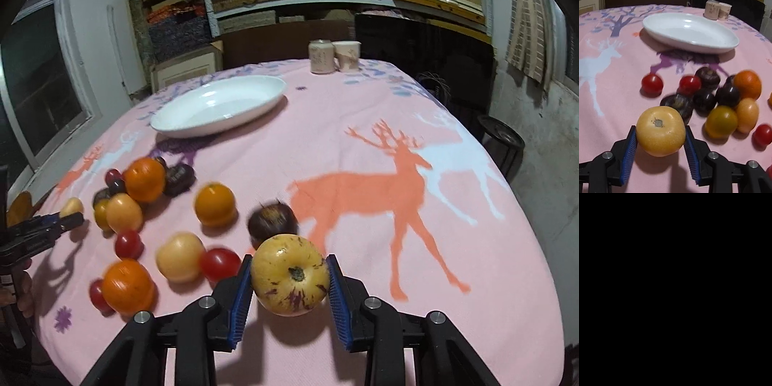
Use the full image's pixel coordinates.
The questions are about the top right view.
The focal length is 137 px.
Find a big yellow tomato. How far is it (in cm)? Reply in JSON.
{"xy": [660, 130], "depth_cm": 10.2}
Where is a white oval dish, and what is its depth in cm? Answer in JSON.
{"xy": [690, 32], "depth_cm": 35.1}
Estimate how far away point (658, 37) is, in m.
0.265
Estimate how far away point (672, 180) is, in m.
0.118
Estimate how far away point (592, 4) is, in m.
0.996
